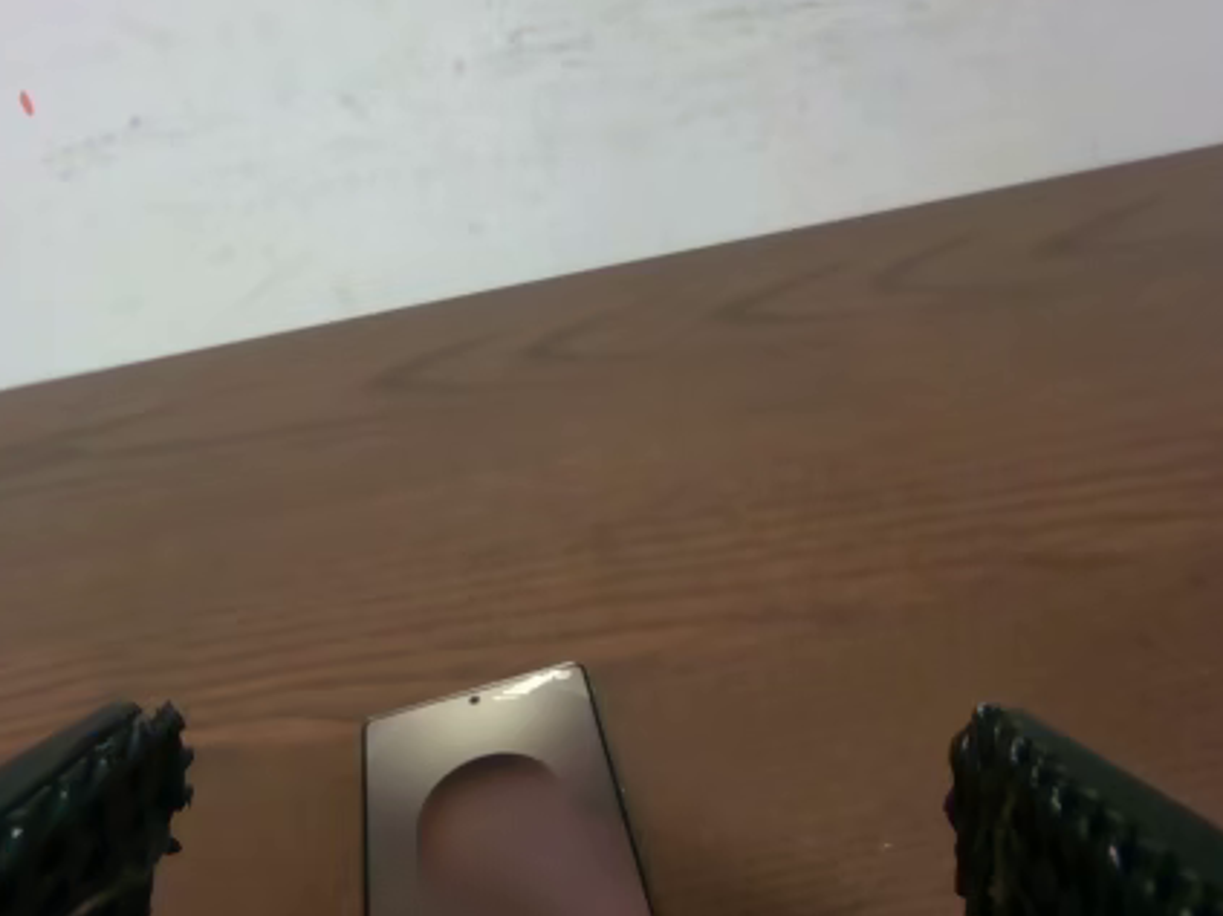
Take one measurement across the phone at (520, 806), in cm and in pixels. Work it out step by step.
Actual size ≈ 7.9 cm
Endpoints: (366, 810), (624, 804)
Size in the image = √((624 - 366)² + (810 - 804)²) = 258 px
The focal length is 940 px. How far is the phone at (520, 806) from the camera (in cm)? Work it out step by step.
Distance = focal length · actual size / size in the image = 940 · 7.9 / 258 = 28.8 cm
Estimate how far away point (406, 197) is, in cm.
57.9
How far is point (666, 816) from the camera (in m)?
0.272
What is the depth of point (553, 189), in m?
0.593
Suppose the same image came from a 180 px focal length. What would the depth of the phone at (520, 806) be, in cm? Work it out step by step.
Distance = focal length · actual size / size in the image = 180 · 7.9 / 258 = 5.5 cm
